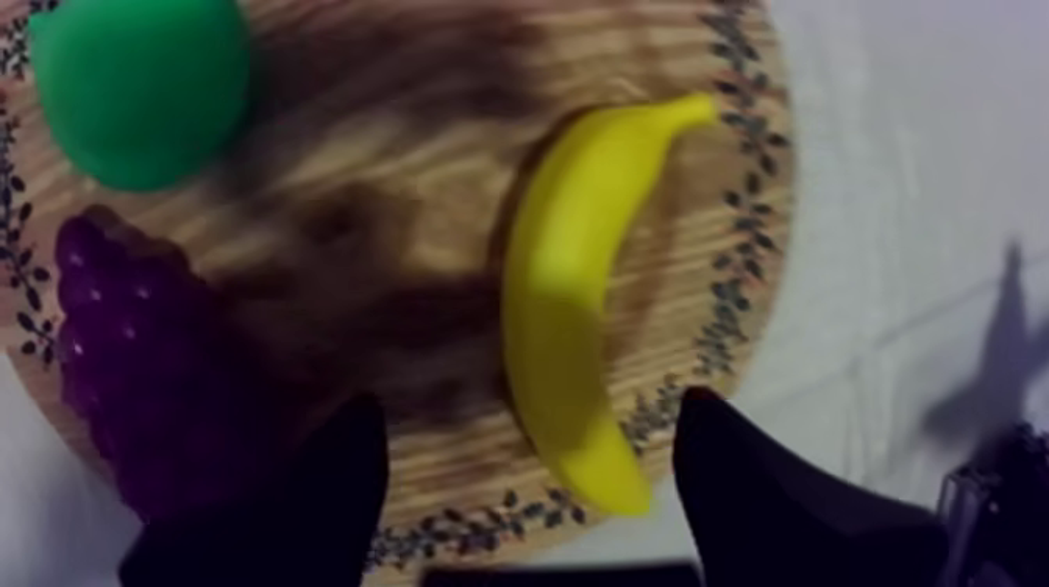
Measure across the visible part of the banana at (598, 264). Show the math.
True size ≈ 12.6 cm
Opposite edges: (561, 481), (625, 108)
Size in pixels = √((625 − 561)² + (481 − 108)²) = 378 px
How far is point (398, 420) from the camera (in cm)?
21.5
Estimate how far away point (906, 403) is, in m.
0.29
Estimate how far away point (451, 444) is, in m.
0.22
